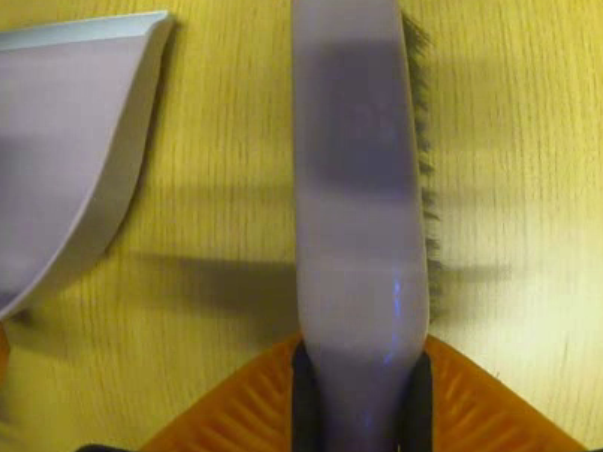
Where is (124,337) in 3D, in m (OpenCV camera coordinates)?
(-0.079, 0.059, 0.201)

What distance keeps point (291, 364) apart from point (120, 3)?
19.4 cm

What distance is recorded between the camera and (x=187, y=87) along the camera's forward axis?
189 mm

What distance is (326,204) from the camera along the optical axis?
122mm

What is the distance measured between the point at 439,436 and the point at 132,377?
15.2 cm

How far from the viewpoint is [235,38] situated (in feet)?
0.604

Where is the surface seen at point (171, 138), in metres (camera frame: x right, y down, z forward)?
(-0.055, -0.040, 0.191)

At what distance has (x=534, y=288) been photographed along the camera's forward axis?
0.167 metres

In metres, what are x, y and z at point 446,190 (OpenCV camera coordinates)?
(0.054, -0.014, 0.172)

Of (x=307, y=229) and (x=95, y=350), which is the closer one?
(x=307, y=229)

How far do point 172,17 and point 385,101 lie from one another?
12.4 cm

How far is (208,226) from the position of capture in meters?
0.190

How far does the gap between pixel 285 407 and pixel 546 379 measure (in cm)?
11.6

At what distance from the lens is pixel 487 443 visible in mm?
92

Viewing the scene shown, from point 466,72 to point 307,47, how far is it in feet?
0.267

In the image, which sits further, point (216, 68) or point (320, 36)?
point (216, 68)

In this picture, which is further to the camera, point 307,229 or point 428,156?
point 428,156

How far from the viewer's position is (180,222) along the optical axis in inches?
7.56

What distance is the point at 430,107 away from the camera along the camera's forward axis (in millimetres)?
173

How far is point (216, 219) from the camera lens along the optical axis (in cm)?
18.9
